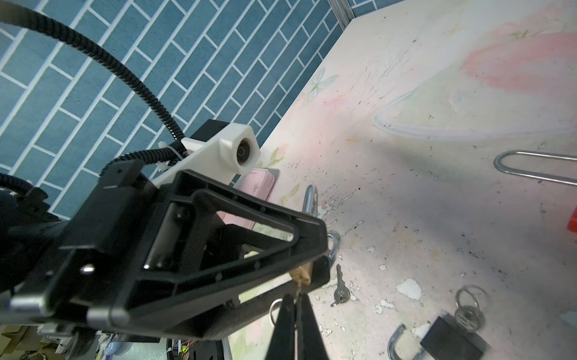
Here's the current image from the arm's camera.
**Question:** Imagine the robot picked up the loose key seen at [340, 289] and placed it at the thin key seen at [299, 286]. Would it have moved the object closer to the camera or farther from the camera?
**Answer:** Closer.

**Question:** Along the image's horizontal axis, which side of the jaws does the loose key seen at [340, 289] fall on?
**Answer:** Right.

